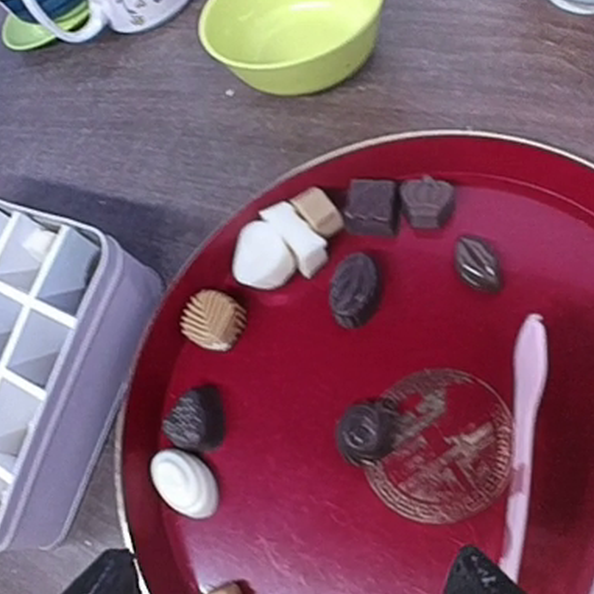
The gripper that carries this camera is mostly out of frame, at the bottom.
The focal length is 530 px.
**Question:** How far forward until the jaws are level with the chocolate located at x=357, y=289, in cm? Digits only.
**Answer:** 16

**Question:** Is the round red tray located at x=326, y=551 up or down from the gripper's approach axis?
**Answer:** down

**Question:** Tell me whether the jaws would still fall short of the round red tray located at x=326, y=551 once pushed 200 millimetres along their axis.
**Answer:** No.

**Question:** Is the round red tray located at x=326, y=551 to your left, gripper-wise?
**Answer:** No.

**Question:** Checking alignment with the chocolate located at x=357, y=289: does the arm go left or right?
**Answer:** right

